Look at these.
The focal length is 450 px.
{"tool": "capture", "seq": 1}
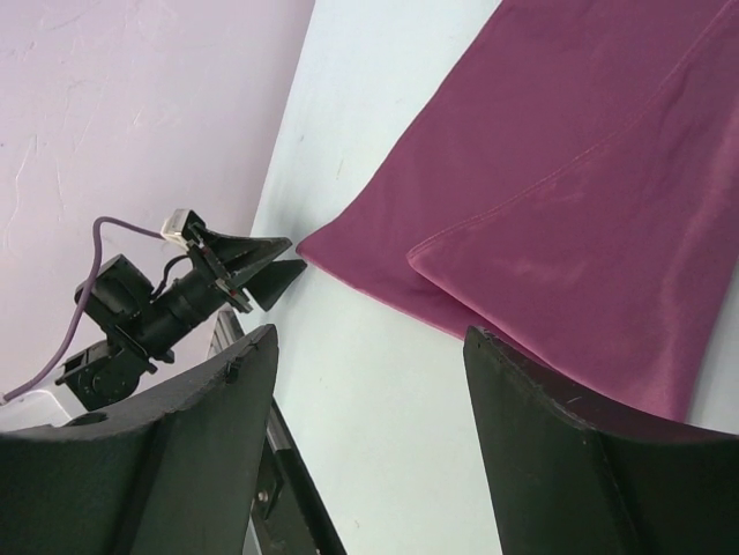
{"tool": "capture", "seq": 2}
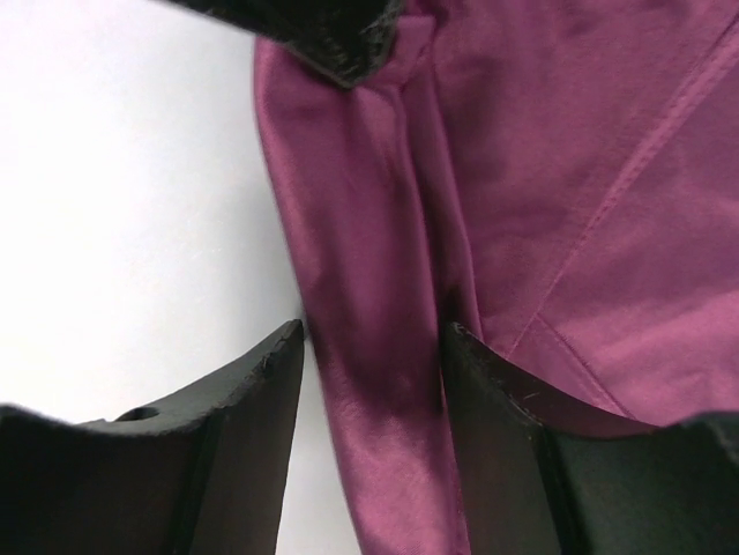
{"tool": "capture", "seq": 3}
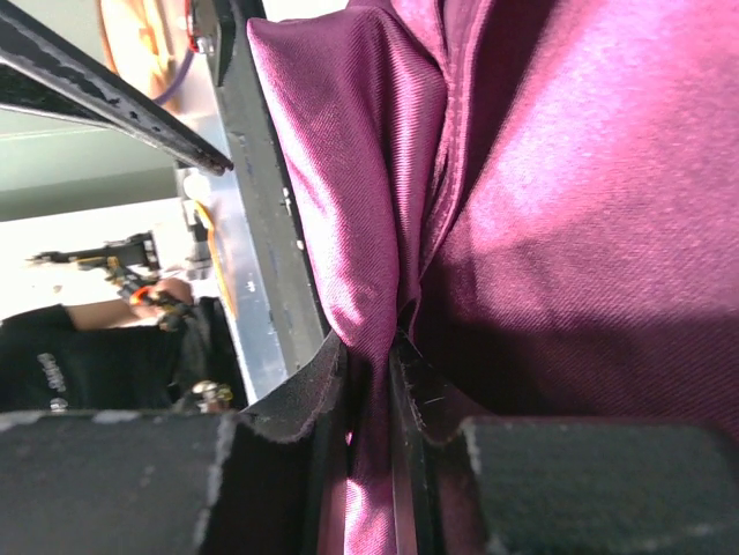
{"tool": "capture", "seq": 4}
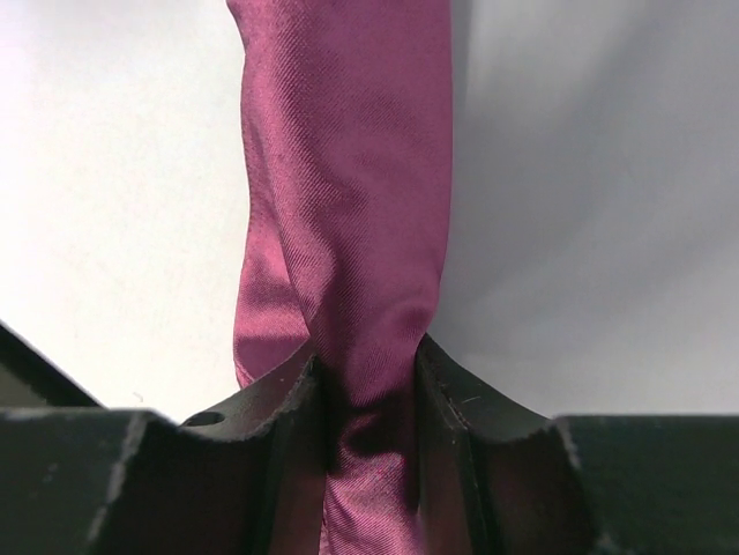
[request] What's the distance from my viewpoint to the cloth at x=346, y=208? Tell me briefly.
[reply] Looks like 0.112 metres.
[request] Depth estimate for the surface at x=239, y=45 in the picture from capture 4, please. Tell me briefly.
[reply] Roughly 0.146 metres.
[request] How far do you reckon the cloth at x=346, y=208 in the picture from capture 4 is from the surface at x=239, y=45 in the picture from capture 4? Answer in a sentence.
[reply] It's about 0.076 metres.
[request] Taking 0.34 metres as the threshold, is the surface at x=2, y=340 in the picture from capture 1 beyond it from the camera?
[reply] yep
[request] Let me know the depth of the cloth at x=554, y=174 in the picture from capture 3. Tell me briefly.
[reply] Roughly 0.085 metres from the viewpoint.
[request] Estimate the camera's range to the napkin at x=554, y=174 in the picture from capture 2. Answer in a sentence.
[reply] It's 0.144 metres away.
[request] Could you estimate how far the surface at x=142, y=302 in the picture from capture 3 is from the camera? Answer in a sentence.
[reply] Its depth is about 0.962 metres.
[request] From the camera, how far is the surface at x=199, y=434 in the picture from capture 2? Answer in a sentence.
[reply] I'd estimate 0.063 metres.
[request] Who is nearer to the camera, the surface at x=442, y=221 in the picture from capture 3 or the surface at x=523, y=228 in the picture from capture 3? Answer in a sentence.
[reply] The closer one is the surface at x=523, y=228 in the picture from capture 3.
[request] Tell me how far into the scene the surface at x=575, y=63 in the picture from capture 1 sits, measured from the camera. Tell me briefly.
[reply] About 0.291 metres from the camera.
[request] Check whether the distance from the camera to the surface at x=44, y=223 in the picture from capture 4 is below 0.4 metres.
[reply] yep
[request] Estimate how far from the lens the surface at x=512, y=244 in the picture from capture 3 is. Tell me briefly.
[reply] About 0.099 metres from the camera.
